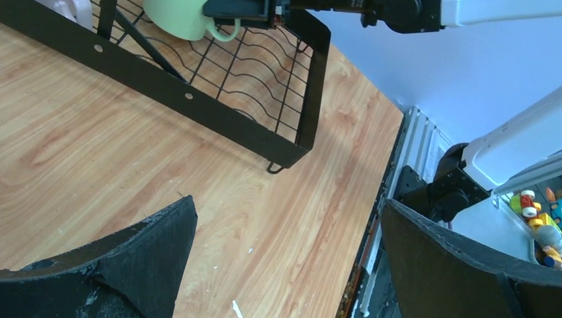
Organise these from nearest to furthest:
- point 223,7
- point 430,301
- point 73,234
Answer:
1. point 430,301
2. point 73,234
3. point 223,7

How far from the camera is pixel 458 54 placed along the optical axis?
65.1 cm

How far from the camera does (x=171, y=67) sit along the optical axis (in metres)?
0.39

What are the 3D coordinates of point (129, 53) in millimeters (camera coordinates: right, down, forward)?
(-149, -104, 324)

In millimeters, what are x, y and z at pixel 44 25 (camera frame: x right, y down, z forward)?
(-227, -128, 317)

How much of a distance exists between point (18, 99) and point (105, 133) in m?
0.08

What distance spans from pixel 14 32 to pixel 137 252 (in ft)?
1.25

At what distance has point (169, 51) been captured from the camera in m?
0.44

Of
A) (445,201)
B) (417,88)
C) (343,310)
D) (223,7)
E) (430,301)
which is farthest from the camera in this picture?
(417,88)

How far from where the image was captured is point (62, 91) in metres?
0.34

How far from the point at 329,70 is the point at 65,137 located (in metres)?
0.46

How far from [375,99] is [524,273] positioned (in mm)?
642

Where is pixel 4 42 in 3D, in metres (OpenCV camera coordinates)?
(-0.280, -0.118, 0.335)

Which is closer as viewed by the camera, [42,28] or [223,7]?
[42,28]

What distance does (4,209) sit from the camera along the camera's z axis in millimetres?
274

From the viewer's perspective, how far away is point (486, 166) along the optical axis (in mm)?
419

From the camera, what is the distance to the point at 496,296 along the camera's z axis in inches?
2.54

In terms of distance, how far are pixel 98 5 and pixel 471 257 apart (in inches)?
19.21

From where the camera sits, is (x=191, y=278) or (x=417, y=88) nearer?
(x=191, y=278)

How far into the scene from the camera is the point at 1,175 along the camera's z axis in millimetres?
284

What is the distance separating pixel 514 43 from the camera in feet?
1.96

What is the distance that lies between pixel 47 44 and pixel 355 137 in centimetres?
45.2

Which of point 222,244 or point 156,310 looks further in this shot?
point 222,244
